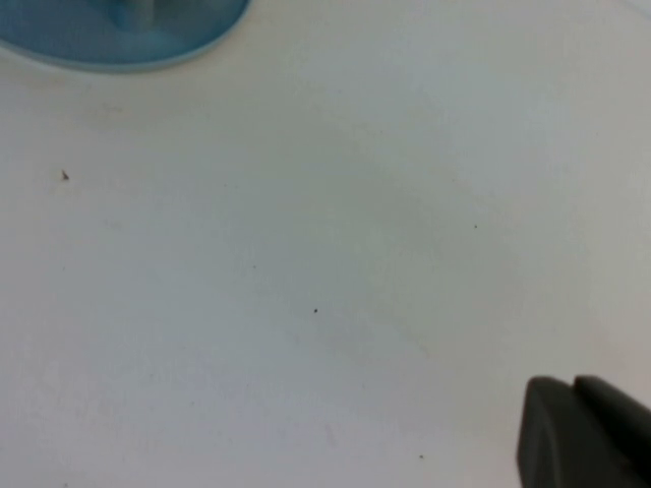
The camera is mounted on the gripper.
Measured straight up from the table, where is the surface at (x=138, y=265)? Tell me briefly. It's 0.0 centimeters up.
